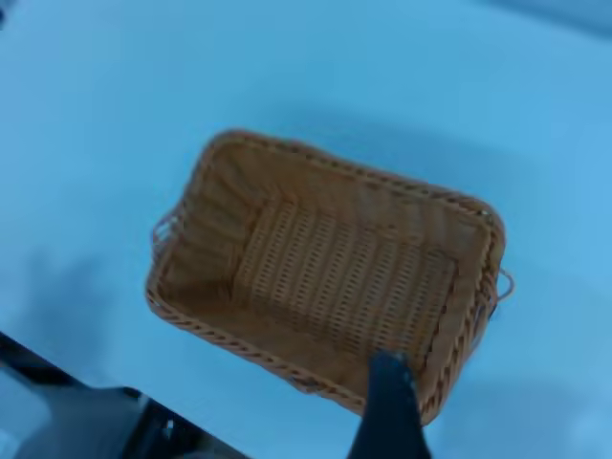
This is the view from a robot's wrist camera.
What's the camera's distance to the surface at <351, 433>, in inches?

23.2 inches

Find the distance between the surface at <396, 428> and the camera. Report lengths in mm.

94 millimeters

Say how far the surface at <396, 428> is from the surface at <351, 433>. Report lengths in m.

0.525 meters

